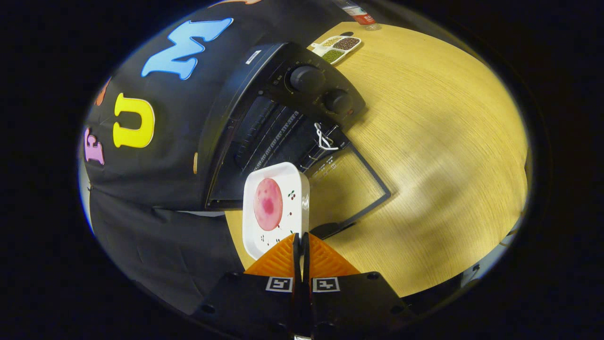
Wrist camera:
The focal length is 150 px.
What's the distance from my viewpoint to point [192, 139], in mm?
Roughly 541 mm from the viewpoint.
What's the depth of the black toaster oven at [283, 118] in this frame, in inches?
Depth: 12.1 in.
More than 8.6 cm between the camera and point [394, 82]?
yes
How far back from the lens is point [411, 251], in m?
0.168 m or so.
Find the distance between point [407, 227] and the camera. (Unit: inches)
The depth is 7.2 in.
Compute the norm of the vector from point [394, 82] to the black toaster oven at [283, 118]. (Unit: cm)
24.6 cm or so.
